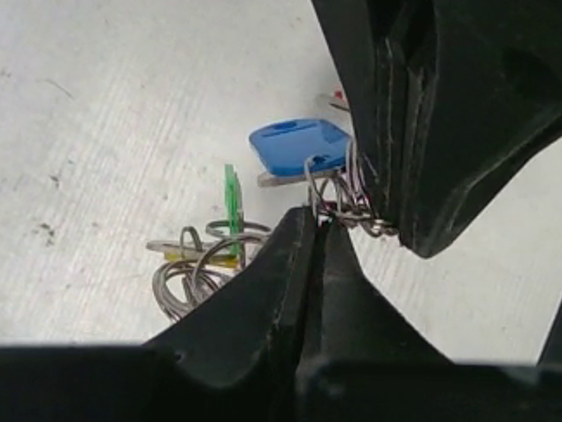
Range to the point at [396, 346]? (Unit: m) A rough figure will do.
Estimated at 0.08 m.
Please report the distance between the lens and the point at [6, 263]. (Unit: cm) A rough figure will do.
Maybe 35 cm.
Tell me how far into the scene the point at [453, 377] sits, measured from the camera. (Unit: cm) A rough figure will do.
3 cm or so.
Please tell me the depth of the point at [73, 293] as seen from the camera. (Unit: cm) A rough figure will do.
The depth is 35 cm.
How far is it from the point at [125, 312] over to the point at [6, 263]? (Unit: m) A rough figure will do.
I'd say 0.06 m.
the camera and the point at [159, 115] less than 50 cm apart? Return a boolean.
True
